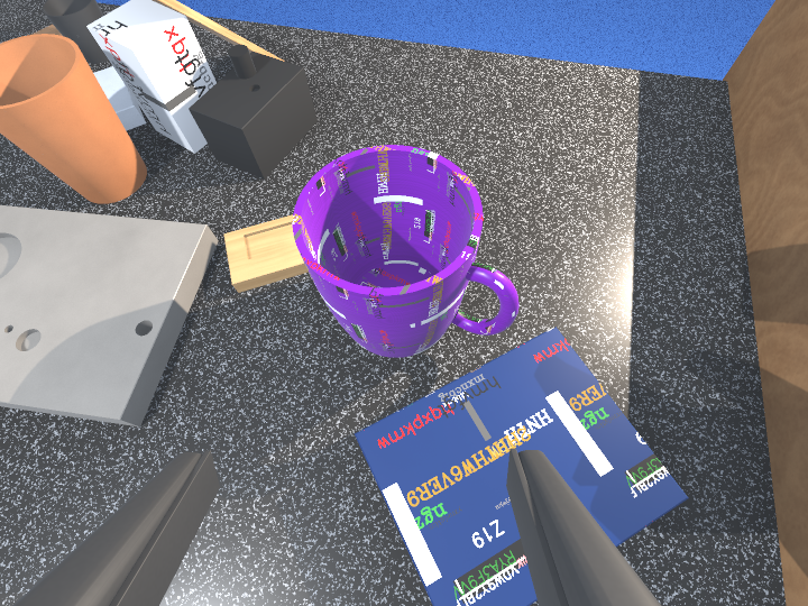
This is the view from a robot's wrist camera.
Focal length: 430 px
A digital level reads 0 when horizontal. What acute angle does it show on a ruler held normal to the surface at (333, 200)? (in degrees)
1
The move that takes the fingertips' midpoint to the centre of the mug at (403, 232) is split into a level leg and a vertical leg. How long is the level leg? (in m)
0.132
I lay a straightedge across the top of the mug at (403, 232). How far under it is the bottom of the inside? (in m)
0.102
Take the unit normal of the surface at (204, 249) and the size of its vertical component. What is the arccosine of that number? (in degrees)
90
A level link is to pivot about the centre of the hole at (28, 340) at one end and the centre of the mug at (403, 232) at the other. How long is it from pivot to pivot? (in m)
0.247
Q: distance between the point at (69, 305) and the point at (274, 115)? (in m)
0.208
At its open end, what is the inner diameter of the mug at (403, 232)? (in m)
0.089
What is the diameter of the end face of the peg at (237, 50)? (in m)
0.016
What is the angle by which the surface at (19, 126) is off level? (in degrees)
83
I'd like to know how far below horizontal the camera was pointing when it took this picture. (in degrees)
62
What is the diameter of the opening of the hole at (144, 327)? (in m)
0.011
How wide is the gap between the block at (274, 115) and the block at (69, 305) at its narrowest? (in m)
0.070
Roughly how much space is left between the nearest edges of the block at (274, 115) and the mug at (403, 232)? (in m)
0.125
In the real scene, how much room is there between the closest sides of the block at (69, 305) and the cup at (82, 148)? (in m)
0.023
